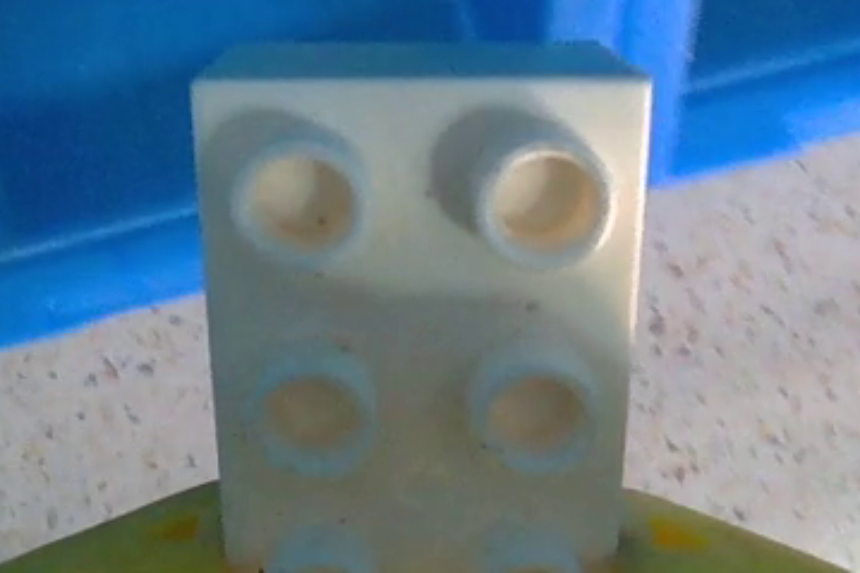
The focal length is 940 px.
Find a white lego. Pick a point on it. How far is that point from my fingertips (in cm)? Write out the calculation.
Where the fingertips would meet: at (422, 540), depth ≈ 9.3 cm
White lego: at (422, 212), depth ≈ 7.0 cm
Forward = object depth - fingertip depth = 7.0 - 9.3 = -2.3 cm
Right of the fingertips ≈ 0.0 cm
Down from the fingertips ≈ -3.3 cm
Straight-line distance = sqrt(forward^2 + right^2 + down^2) = sqrt((-2.3)^2 + 0.0^2 + (-3.3)^2) = 4.0 cm
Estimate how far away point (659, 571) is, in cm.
7.2
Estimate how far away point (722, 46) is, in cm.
23.6
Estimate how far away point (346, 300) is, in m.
0.072
